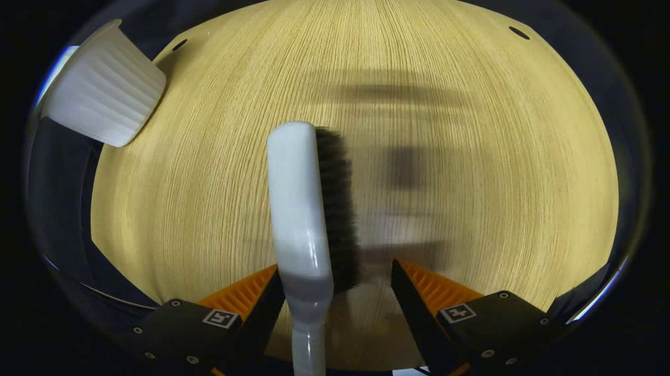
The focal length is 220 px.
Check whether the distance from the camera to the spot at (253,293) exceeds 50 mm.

Yes.

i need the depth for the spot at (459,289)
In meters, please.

0.091

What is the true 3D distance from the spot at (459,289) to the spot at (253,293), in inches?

4.6

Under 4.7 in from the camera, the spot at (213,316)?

Yes.

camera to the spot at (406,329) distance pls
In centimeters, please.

15.4

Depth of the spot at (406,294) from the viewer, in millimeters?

109

